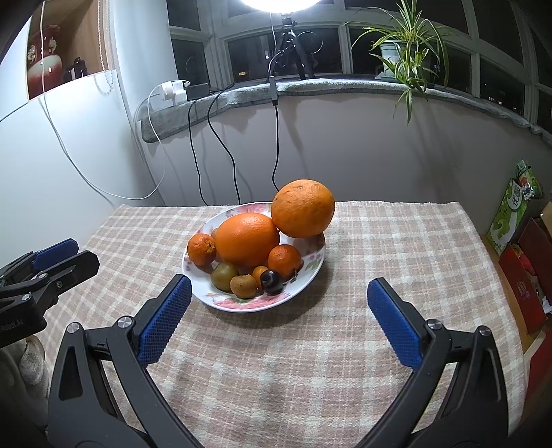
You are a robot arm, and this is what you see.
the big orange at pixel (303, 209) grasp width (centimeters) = 7
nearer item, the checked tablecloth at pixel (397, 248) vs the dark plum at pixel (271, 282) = dark plum
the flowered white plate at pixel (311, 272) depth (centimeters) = 21
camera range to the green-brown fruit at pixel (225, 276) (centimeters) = 22
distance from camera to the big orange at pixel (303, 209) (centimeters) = 21
